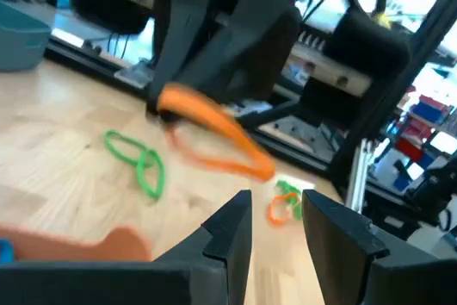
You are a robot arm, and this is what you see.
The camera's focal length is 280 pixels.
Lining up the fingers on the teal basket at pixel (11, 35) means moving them 0.295m left and 0.080m up.
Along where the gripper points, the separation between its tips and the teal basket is 0.261m.
